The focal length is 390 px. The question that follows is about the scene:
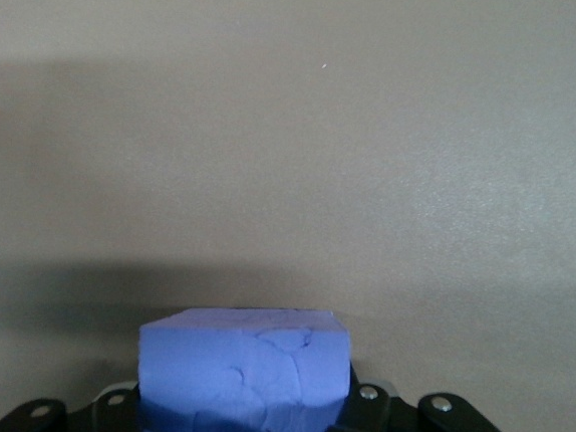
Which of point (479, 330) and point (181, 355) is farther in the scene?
point (479, 330)

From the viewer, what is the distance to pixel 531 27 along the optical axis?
0.176 meters

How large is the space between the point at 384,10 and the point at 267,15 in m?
0.056

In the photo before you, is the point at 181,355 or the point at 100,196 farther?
the point at 100,196

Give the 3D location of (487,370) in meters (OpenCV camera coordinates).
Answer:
(0.085, 0.066, 0.166)

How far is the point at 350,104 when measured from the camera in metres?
0.180

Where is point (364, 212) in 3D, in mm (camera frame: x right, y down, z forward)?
(35, -2, 176)

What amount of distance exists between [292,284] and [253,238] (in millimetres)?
28

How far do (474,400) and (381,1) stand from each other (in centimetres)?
18.4

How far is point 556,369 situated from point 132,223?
0.649 ft

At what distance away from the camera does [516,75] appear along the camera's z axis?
0.574ft

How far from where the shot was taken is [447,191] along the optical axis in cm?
17.4

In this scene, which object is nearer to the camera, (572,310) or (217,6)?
(572,310)

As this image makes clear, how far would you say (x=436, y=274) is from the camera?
0.562ft

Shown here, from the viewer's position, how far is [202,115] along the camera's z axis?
186mm

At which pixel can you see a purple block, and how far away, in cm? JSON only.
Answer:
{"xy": [243, 377], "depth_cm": 10.4}

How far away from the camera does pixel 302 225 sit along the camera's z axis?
178 mm

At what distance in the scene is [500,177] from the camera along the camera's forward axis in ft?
0.565
